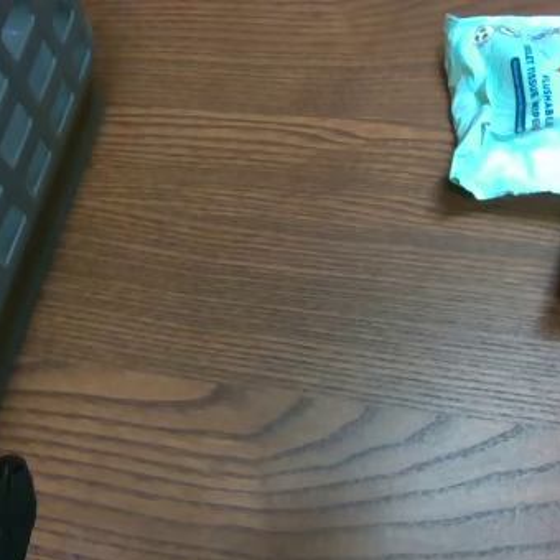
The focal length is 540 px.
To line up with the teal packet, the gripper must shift right.
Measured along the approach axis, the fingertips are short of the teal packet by 18.4 centimeters.
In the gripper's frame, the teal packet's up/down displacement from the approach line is 2.5 centimeters up.
